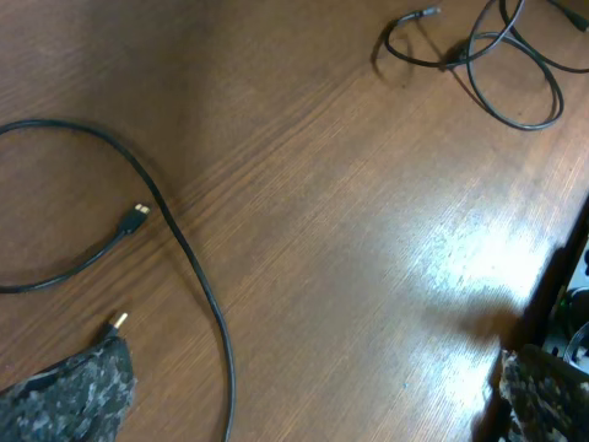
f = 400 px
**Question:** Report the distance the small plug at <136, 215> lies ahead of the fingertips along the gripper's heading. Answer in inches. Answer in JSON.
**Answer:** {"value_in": 9.3}

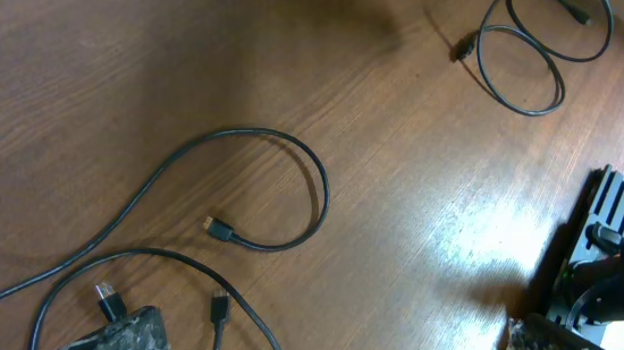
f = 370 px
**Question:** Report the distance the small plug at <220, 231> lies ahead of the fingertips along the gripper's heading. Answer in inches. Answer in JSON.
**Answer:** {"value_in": 8.6}

